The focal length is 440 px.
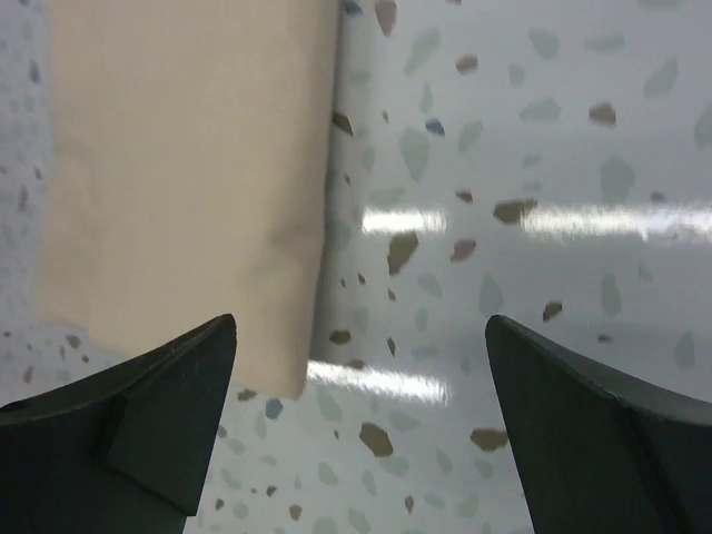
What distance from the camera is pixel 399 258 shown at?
22.3 centimetres

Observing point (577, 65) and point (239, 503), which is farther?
point (239, 503)

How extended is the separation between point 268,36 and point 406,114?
8.0 centimetres

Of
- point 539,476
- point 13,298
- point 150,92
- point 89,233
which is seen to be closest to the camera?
point 539,476

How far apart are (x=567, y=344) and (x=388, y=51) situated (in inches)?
6.58

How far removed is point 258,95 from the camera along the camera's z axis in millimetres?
221

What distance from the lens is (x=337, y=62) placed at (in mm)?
237

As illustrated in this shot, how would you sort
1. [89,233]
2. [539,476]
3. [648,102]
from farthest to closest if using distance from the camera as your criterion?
[89,233] > [648,102] > [539,476]

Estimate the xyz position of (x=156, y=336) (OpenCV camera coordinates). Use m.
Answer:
(-0.126, 0.038, 0.262)

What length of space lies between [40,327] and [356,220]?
34.8 cm

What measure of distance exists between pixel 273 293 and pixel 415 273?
0.073 metres

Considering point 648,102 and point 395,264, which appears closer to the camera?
point 648,102

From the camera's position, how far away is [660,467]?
6.3 cm

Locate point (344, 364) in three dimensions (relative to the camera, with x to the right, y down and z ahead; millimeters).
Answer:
(-11, 50, 241)

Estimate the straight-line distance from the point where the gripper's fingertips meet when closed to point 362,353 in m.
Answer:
0.090

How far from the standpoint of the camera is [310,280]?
0.750 ft

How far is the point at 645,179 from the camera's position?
0.174 m

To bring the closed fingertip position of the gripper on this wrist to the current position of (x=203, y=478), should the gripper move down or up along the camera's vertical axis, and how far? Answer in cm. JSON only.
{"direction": "down", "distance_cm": 3.9}

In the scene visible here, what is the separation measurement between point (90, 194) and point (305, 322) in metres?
0.198

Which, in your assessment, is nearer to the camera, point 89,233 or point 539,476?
point 539,476

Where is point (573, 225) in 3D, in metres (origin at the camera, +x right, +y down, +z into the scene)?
(0.089, -0.021, 0.186)

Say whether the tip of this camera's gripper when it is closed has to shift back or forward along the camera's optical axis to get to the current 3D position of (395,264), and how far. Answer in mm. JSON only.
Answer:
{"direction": "forward", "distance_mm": 75}

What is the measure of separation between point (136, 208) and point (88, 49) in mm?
119

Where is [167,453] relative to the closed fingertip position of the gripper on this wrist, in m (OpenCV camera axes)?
(-0.043, 0.023, -0.051)

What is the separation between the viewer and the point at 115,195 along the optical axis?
0.937 feet

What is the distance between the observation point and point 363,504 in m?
0.238

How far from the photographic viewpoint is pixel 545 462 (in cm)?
10.2
